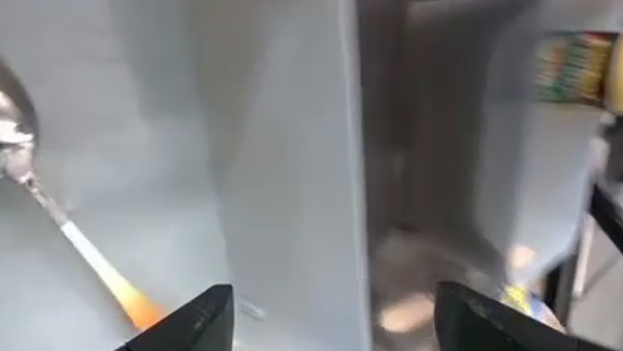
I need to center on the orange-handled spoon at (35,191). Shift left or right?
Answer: Left.
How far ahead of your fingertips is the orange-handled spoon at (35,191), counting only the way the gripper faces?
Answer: 0.057 meters.
